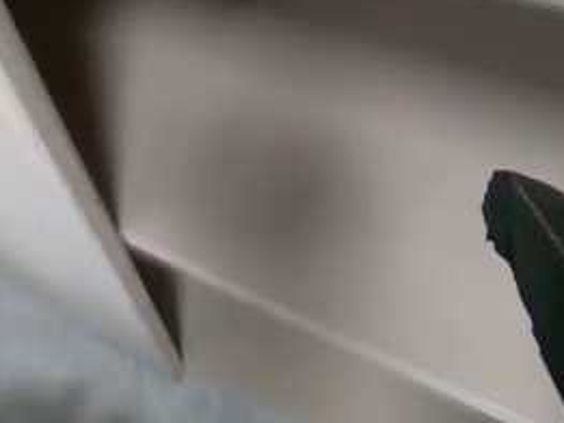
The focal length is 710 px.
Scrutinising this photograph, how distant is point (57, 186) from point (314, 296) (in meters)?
0.177

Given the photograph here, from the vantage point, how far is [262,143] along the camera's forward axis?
51.8 centimetres

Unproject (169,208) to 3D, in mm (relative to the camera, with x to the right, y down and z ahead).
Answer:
(-81, -2, 496)

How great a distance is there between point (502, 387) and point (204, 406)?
0.458 metres

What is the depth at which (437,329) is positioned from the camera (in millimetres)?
452

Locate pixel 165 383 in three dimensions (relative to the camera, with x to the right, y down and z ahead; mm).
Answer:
(-140, 203, 832)

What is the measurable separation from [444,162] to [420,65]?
0.264 ft

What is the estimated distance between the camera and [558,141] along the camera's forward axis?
1.685 feet

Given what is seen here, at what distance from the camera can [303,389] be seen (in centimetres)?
68.8

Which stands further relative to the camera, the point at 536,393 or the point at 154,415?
the point at 154,415

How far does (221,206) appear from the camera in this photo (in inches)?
19.52

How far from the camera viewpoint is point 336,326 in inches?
17.90

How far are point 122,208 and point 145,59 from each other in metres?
0.132

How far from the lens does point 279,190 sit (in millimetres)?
500

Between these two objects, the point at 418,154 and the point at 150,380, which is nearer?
the point at 418,154

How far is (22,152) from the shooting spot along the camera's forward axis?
37.9cm

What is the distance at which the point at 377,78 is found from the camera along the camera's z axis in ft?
1.763

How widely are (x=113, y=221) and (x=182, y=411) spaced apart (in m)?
0.391

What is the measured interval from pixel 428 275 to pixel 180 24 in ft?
0.904

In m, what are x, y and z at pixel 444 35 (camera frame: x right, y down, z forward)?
(0.116, -0.130, 0.548)

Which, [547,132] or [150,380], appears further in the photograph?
[150,380]
